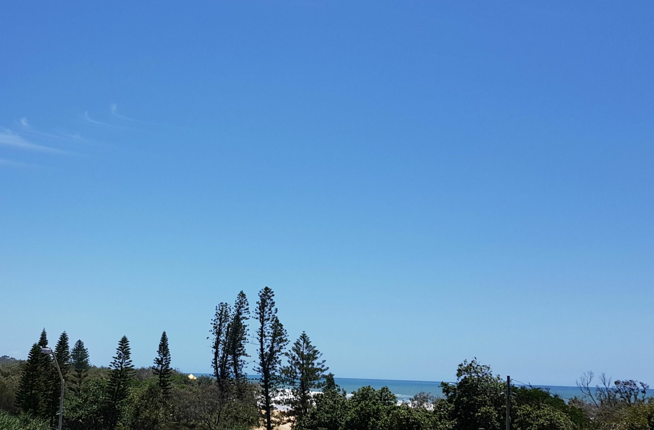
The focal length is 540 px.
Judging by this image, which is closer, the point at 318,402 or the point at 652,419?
the point at 652,419

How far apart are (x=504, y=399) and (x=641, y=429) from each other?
8.48 metres

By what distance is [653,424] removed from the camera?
1936 cm

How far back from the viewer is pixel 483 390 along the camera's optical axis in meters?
27.0

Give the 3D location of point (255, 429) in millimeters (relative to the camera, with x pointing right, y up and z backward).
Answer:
(-8692, -26115, -66013)

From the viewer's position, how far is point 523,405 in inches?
1139

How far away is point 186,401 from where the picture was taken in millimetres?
48225

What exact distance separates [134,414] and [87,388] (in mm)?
5126

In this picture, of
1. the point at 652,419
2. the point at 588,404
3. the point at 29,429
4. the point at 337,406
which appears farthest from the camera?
the point at 588,404

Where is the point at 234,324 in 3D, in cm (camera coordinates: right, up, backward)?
(-964, -1150, -5660)

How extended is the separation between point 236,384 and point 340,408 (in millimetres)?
23440

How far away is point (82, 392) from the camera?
156 feet

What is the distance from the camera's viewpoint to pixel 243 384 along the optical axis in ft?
178

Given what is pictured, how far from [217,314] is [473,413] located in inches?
1554

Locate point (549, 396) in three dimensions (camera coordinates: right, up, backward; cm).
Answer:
(2074, -1694, -5074)

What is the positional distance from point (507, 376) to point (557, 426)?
12.8 ft

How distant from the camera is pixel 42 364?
168ft

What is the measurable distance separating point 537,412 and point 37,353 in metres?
43.6

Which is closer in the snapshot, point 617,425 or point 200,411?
point 617,425

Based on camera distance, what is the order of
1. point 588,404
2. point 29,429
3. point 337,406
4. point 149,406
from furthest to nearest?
point 588,404
point 149,406
point 29,429
point 337,406

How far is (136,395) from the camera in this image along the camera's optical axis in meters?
52.3

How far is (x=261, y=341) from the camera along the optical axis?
168 ft

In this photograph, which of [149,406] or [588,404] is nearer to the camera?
[149,406]
